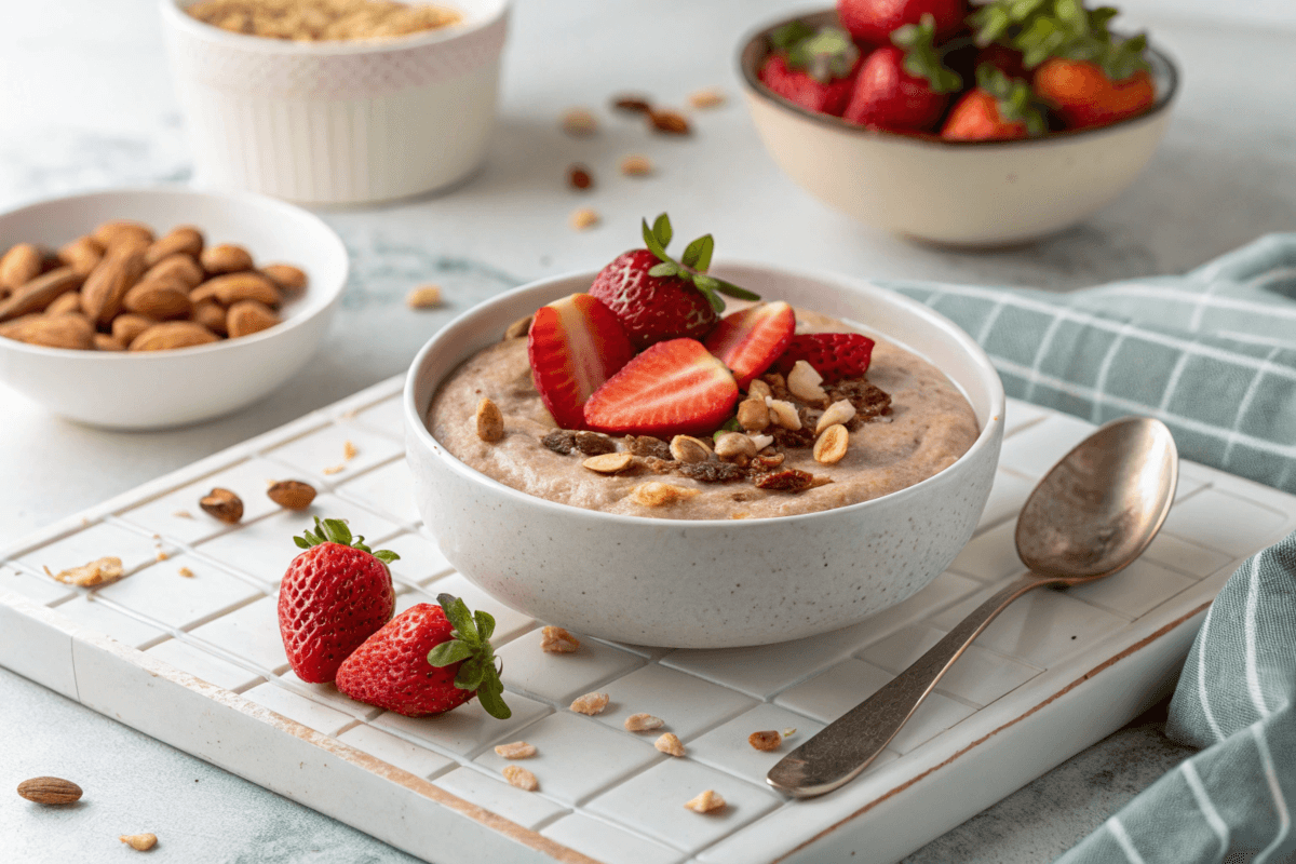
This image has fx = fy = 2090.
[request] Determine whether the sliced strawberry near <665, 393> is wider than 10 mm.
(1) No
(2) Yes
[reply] 2
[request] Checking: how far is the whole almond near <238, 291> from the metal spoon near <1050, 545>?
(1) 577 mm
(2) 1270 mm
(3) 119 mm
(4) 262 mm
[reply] 4
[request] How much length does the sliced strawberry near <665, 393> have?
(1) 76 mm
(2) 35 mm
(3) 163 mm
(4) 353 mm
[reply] 2
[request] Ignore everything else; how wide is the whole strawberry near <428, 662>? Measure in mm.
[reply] 23 mm
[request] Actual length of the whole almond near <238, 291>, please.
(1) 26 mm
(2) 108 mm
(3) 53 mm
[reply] 1
